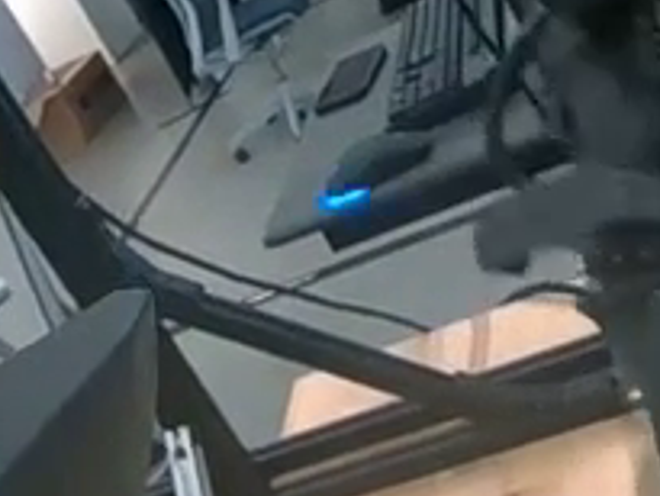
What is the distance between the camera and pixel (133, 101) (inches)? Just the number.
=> 227.8
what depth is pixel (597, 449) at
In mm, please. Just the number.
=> 722
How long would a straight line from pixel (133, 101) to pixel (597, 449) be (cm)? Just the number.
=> 531.2
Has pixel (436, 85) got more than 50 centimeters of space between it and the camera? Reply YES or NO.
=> YES.
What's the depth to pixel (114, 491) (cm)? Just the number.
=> 9.0
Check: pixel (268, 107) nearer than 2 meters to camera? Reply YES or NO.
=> NO.
